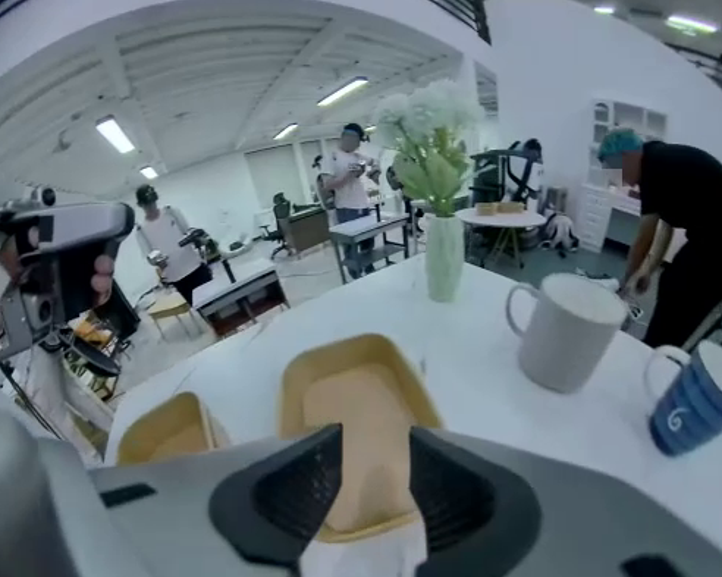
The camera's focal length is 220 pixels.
The distance between the lens and the spot at pixel (433, 263) is 31 cm.
Between the spot at pixel (310, 270) and the spot at pixel (553, 378), the distance is 331 cm.
Measured point to point, the spot at pixel (348, 331) and the spot at pixel (298, 360) are 11 cm apart.
From the lens, the spot at pixel (553, 378) is about 15 cm away.
In camera coordinates, the spot at pixel (417, 151) has a depth of 24 cm.
Relative to the camera, the spot at pixel (298, 360) sits at a depth of 21 cm.
